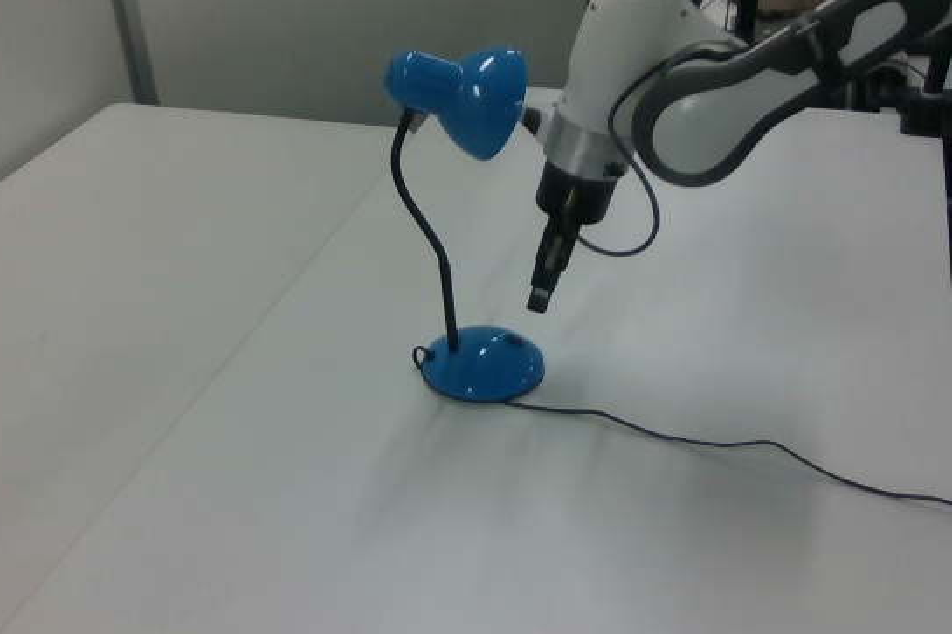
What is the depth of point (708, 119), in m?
0.87
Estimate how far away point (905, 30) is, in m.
0.81
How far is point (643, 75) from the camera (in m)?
0.96
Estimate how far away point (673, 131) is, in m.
0.88
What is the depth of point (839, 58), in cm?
83.1
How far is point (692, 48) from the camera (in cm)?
94.3
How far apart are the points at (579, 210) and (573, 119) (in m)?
0.09
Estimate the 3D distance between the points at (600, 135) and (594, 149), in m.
0.01
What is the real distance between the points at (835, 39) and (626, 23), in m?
0.18
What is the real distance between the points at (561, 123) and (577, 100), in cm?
2.8
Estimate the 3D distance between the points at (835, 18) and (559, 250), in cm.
34.5
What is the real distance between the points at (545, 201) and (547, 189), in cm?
1.3
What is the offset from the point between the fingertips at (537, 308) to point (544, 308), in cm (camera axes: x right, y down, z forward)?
0.6, 0.1, -1.0
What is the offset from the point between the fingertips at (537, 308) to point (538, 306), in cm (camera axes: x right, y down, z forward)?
0.0, -0.1, -1.7
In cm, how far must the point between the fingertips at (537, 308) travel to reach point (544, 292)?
3.1
